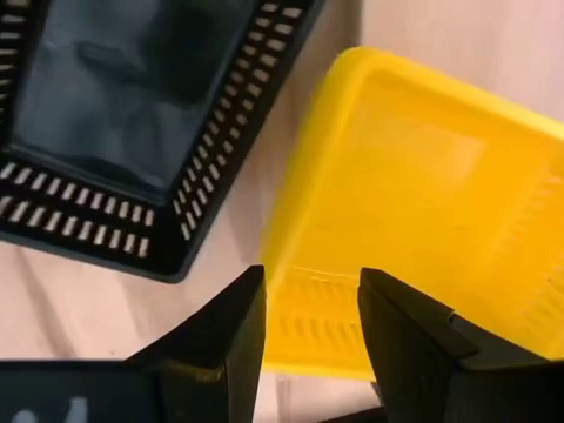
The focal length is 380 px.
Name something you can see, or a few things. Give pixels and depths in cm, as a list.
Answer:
- yellow basket [460, 223]: 27.0 cm

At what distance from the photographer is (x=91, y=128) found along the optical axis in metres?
0.199

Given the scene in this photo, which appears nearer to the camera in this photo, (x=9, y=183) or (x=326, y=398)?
(x=9, y=183)

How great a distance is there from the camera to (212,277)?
0.836ft

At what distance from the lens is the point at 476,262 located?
0.289 metres

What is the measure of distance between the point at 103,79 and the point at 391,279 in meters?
0.172

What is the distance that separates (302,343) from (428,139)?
146mm

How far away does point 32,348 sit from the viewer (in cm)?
24.7

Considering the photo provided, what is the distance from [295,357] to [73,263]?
0.471ft

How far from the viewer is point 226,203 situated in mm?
234

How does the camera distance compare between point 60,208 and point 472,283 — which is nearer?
point 60,208

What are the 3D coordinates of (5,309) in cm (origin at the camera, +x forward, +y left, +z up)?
(23.1, 16.9, -6.0)

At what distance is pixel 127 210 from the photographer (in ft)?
0.676

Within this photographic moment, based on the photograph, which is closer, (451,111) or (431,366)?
(431,366)

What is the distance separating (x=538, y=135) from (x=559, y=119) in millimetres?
119

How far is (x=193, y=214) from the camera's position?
19.0 cm

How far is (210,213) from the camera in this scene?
17.6 cm

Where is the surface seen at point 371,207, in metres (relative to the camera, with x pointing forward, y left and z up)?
(0.250, -0.059, 0.003)
